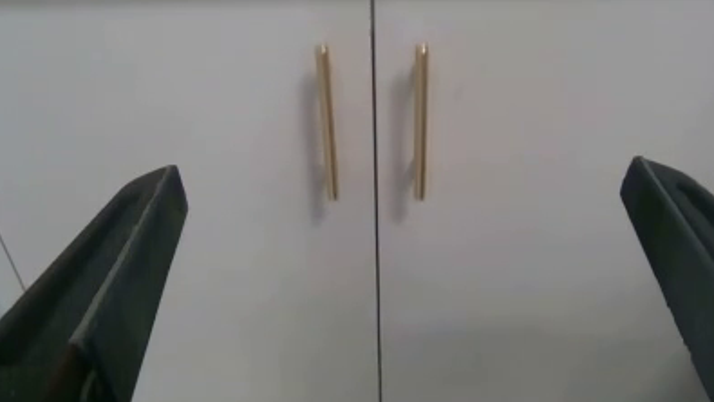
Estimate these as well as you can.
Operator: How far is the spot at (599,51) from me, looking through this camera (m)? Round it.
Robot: 0.46m
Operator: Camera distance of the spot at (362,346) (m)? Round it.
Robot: 0.67m
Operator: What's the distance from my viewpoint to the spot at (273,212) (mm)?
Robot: 558mm
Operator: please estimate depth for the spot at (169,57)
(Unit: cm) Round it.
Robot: 47cm
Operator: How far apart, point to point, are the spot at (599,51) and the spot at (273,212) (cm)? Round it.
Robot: 31cm
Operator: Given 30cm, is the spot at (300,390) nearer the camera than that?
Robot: No
